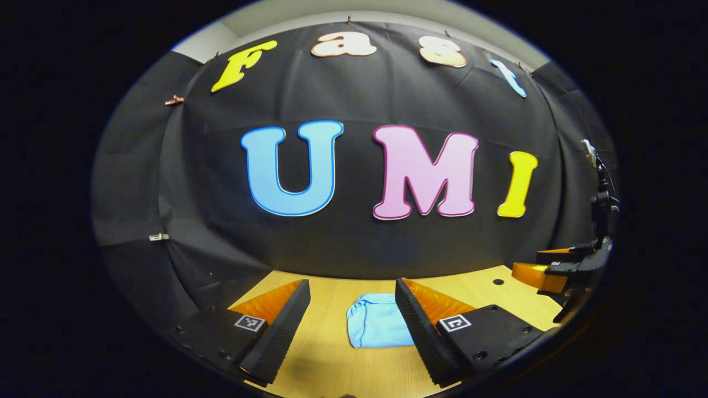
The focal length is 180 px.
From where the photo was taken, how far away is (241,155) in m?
0.47

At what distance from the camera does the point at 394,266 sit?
0.59 meters

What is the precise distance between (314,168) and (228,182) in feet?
1.06

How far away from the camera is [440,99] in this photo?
443 mm

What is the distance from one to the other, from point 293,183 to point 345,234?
0.757ft

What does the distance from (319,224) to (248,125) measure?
44.0 cm

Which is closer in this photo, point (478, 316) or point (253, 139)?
point (478, 316)

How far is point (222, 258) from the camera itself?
545mm

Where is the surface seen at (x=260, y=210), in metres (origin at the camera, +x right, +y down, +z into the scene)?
(-0.310, 0.027, 0.516)

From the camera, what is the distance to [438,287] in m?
0.55

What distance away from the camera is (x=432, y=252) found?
55.7cm

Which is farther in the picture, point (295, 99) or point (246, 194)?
point (246, 194)

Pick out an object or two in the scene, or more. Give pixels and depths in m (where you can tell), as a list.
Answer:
- folded blue shirt (379, 324): 0.377 m
- pale wooden counter (332, 359)

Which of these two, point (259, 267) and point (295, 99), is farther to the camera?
point (259, 267)

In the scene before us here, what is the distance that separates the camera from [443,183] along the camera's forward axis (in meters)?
0.49

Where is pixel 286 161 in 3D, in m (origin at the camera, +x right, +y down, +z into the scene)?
(-0.206, -0.135, 0.477)

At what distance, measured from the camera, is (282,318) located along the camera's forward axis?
75 mm

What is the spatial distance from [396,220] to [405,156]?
0.21 m
